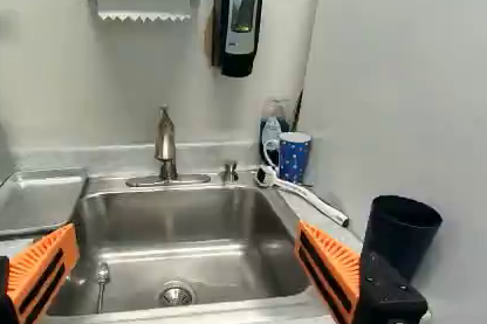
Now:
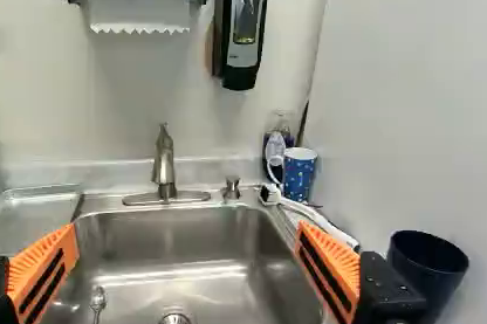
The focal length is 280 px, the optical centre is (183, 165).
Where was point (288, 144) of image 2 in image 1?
[283, 129]
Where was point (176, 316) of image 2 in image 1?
[176, 289]
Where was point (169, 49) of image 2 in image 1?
[170, 37]
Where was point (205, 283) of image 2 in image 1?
[204, 261]
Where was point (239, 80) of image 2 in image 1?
[237, 66]
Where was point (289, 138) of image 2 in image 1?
[285, 124]
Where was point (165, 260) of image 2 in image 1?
[166, 239]
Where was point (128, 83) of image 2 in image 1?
[131, 70]
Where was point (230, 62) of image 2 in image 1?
[228, 49]
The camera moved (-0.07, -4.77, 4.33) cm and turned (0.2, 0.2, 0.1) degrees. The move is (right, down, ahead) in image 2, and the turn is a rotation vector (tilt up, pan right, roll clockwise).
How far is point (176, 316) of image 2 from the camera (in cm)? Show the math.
In image 1: (176, 289)
Lens distortion: small
Without the rotation = (176, 289) rotated by (-0.2, -0.2, -0.1) degrees = (175, 290)
Disparity in y = 290 - 316 = -26 px
Pixels from centre = 290 - 165 = 125 px
Depth = (focal length * move down - pixels from centre * move ahead) / disparity = (280 * (-4.77) - 125 * 4.33) / (-26) = (-1335.6 - 541.25) / (-26) = -1876.85 / (-26) = 72.2 cm
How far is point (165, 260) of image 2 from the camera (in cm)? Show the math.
In image 1: (166, 239)
Lens distortion: small
Without the rotation = (166, 239) rotated by (-0.2, -0.2, -0.1) degrees = (165, 240)
Disparity in y = 240 - 260 = -20 px
Pixels from centre = 240 - 165 = 75 px
Depth = (focal length * move down - pixels from centre * move ahead) / disparity = (280 * (-4.77) - 75 * 4.33) / (-20) = (-1335.6 - 324.75) / (-20) = -1660.35 / (-20) = 83.0 cm
